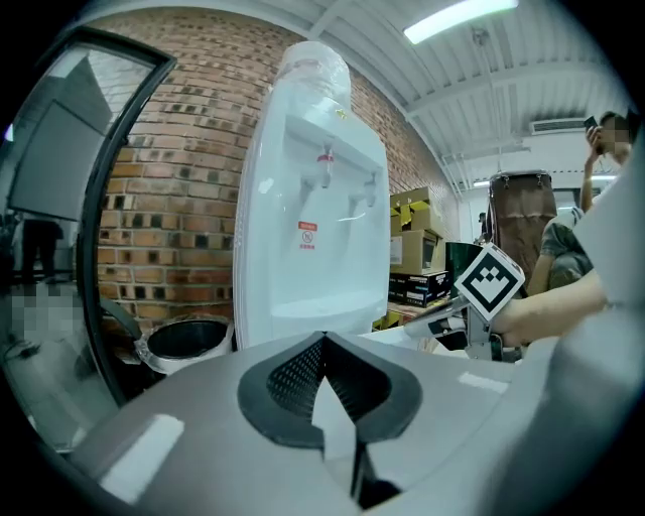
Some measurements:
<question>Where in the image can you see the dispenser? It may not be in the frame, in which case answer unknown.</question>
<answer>(313, 203)</answer>
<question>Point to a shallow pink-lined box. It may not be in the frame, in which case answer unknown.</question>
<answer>unknown</answer>
